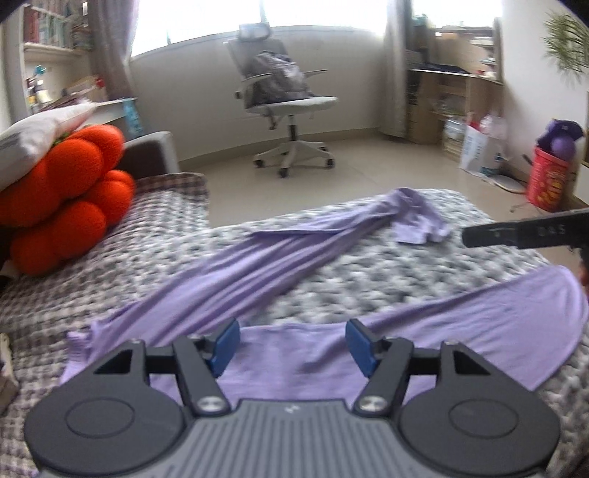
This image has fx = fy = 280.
Work out how far the checked bed cover at <387, 257> is from the camera's viewpoint. Report lengths in cm. Tell me briefly. 33.4 centimetres, roughly.
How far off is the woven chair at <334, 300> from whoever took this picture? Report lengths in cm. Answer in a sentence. I can't answer that: there isn't a woven chair in the photo.
Give a pixel on the grey office chair, and its distance along the optical axis in cm. <307, 104>, 145.2 centimetres
Based on this photo, what's the distance between the surface at <202, 296> and the surface at <69, 164>? Report lengths in cm. Answer in a sentence. That's roughly 41.9 centimetres.
